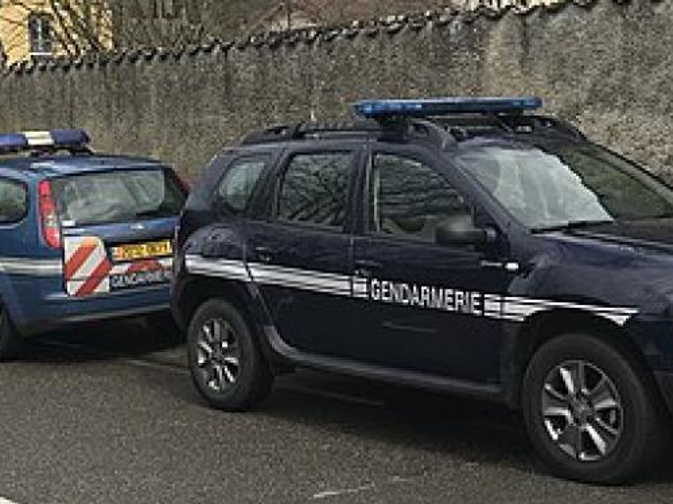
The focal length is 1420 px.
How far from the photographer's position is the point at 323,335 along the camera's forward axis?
7.57m

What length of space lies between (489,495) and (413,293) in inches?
46.6

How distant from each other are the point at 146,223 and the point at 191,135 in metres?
3.24

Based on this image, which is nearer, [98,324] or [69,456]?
[69,456]

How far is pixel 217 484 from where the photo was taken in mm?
6525

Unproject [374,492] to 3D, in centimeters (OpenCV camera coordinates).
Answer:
(17, 108, 636)

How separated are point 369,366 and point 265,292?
871mm

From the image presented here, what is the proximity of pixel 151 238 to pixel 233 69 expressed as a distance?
9.90 ft

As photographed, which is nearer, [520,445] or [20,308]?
[520,445]

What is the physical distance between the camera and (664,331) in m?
6.04

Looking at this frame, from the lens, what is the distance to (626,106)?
9280mm

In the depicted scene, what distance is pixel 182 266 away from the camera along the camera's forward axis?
845cm

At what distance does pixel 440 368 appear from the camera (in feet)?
22.8

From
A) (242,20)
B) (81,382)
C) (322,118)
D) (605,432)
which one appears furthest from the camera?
(242,20)

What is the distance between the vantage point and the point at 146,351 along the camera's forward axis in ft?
34.7

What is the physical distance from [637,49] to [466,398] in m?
3.26

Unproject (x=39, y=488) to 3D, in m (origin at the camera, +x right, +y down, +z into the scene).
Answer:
(-1.38, 1.10, 6.45)

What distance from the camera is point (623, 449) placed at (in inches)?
245

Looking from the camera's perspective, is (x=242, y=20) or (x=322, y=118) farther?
(x=242, y=20)

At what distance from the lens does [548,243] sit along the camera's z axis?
21.5 feet

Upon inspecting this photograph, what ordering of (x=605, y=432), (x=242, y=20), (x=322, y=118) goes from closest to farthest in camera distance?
(x=605, y=432) → (x=322, y=118) → (x=242, y=20)

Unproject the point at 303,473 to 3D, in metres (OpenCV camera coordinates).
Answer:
(-0.16, 1.06, 6.72)

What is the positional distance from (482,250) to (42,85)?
31.6 ft
